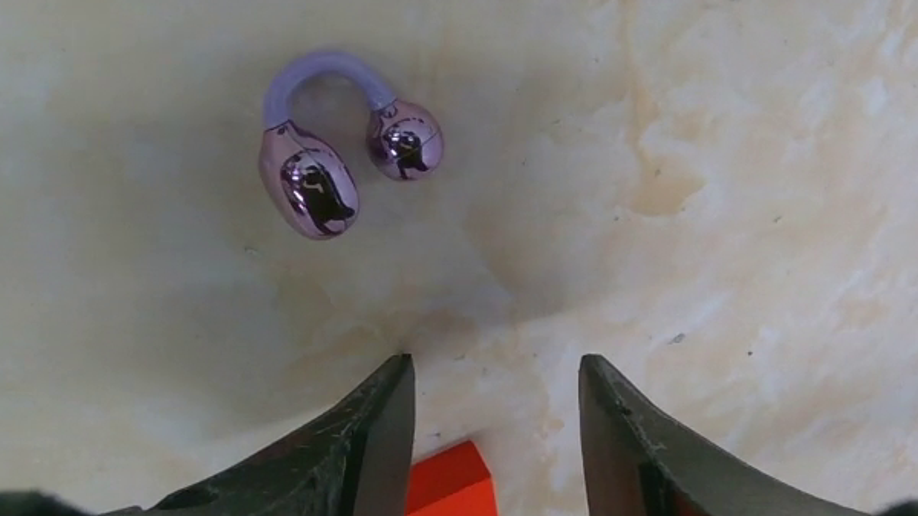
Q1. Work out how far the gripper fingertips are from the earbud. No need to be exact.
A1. around 67 millimetres

